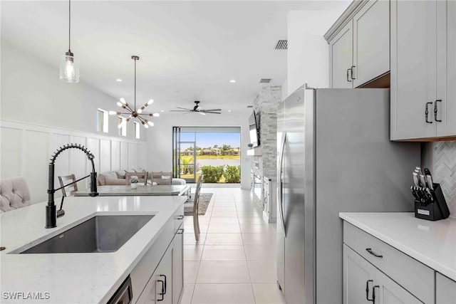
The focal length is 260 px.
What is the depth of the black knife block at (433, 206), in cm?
162.7
